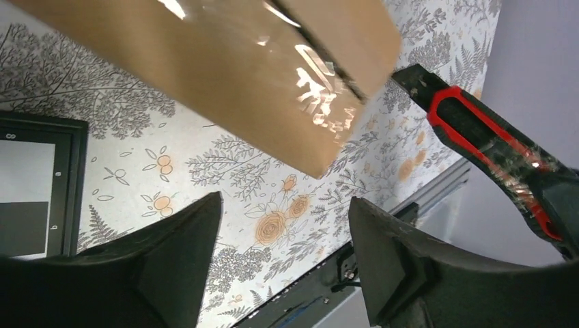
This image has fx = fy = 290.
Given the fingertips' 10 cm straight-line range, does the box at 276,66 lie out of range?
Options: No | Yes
No
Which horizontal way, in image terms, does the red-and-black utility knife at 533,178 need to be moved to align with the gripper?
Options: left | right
left
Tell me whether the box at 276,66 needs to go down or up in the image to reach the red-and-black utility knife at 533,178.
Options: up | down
down
